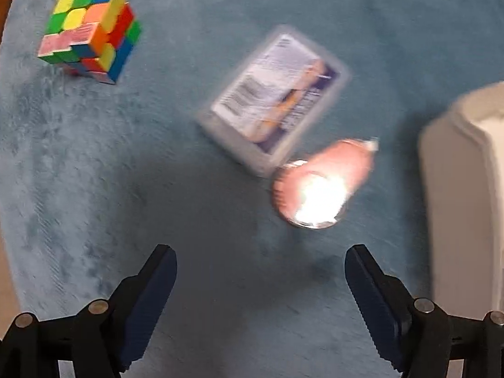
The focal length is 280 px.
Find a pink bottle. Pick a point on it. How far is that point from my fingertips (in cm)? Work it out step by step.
Where the fingertips would meet: pixel (257, 249), depth ≈ 13.1 cm
Pink bottle: pixel (324, 181), depth ≈ 17.2 cm
Ahead = object depth − fingertip depth = 17.2 − 13.1 = 4.1 cm
Right of the fingertips ≈ 4.1 cm
Down from the fingertips ≈ -3.1 cm
Distance = √(ahead² + right² + down²) = √(4.1² + 4.1² + (-3.1)²) = 6.6 cm
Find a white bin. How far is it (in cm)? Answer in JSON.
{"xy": [500, 162], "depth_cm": 11.0}
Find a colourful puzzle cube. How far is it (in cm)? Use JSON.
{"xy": [91, 34], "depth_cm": 14.1}
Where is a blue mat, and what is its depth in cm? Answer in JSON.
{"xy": [175, 167], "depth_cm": 18.8}
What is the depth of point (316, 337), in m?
0.179
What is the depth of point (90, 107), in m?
0.191
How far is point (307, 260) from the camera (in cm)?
18.4
